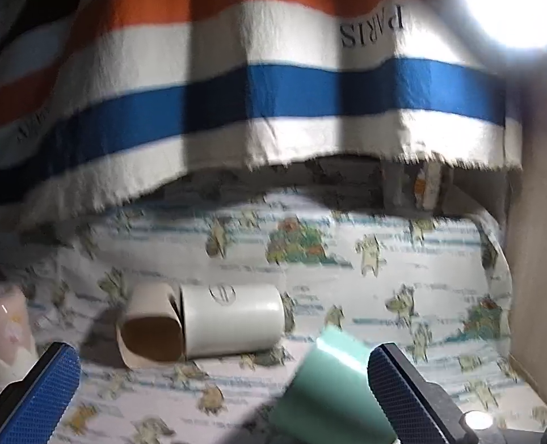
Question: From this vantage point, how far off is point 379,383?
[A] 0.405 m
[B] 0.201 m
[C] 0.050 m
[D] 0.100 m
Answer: [D] 0.100 m

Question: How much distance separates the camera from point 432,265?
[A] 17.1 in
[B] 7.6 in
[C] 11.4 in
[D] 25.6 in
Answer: [A] 17.1 in

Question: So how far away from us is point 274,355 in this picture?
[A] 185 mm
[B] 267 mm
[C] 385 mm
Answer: [C] 385 mm

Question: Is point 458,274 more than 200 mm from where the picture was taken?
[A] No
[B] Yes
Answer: [B] Yes

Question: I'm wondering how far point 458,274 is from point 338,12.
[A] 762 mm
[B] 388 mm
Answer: [B] 388 mm

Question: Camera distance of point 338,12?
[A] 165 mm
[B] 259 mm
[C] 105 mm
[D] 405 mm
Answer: [D] 405 mm

